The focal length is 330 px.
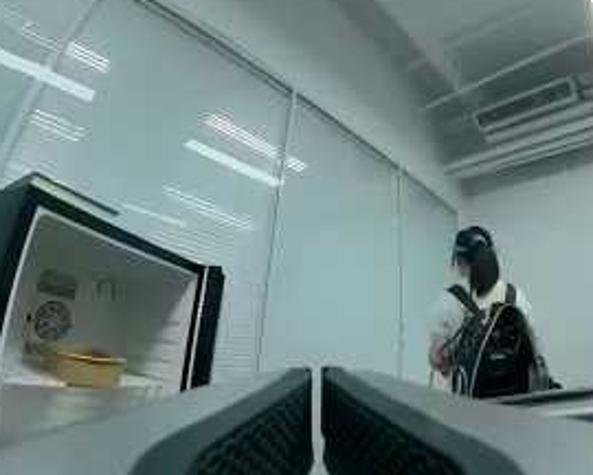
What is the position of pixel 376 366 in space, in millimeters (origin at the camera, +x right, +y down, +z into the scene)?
(466, 763, 1868)

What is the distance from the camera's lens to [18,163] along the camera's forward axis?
0.86 m

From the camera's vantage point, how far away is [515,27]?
209.1cm

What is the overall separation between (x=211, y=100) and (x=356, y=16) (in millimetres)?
1797

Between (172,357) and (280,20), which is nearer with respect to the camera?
(172,357)

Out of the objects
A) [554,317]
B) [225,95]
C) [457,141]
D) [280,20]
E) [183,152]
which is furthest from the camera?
[457,141]

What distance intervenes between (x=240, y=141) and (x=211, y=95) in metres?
0.25

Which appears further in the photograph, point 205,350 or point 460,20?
point 460,20

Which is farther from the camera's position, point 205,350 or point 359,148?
point 359,148

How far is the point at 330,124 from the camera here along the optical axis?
1970mm

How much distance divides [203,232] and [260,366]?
603mm

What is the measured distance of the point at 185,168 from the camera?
1.28m

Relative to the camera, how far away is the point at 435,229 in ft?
8.93

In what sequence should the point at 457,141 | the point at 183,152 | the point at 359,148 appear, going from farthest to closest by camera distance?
the point at 457,141 > the point at 359,148 > the point at 183,152

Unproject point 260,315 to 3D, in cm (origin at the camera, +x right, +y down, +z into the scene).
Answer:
(-15.4, 33.3, 139.5)

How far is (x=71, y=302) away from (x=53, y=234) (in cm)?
21.4

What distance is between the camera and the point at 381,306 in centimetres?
198.5

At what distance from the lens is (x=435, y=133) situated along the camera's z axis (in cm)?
312.9

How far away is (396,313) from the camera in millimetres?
2089

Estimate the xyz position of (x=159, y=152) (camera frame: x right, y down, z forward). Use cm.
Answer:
(-53.8, -32.4, 121.5)

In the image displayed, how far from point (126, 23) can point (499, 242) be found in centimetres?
332.2

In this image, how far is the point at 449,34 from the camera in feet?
7.53

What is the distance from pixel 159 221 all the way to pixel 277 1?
1627mm
